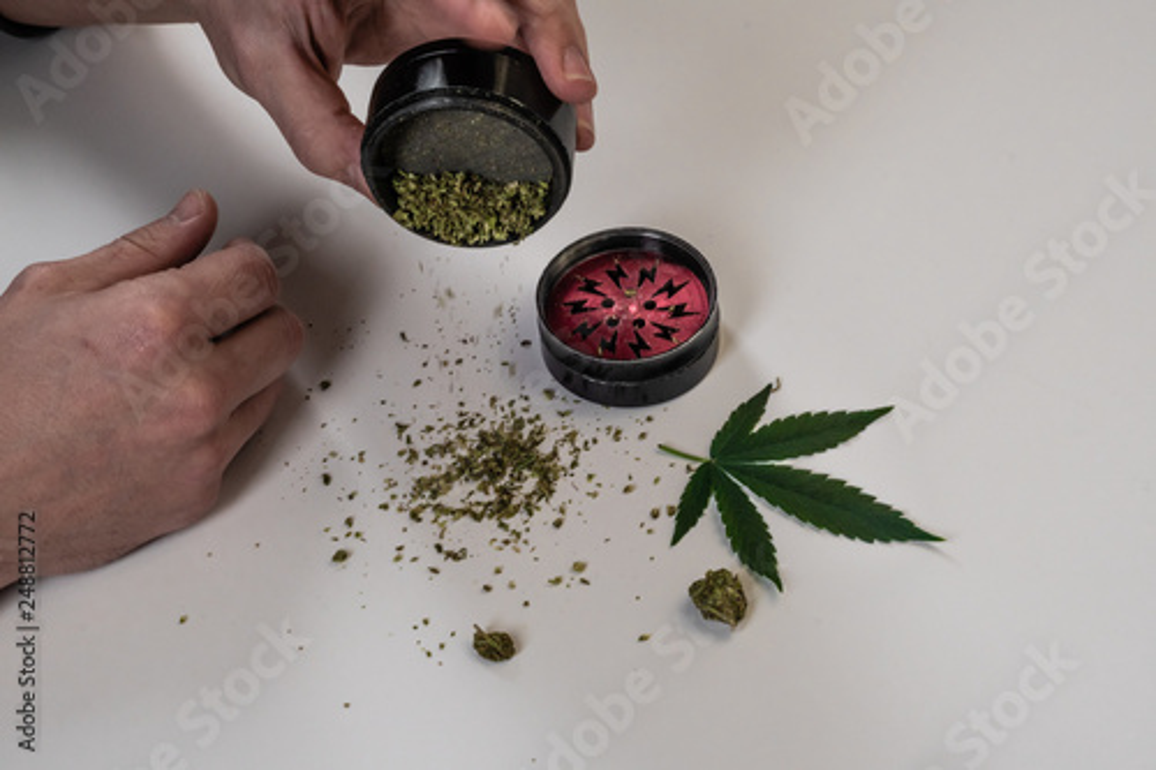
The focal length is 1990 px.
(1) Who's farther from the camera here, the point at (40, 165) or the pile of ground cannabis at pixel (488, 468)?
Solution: The point at (40, 165)
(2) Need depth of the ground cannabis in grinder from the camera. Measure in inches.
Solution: 24.7 in
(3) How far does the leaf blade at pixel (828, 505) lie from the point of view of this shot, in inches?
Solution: 24.8 in
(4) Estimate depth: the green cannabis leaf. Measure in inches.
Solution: 25.0 in
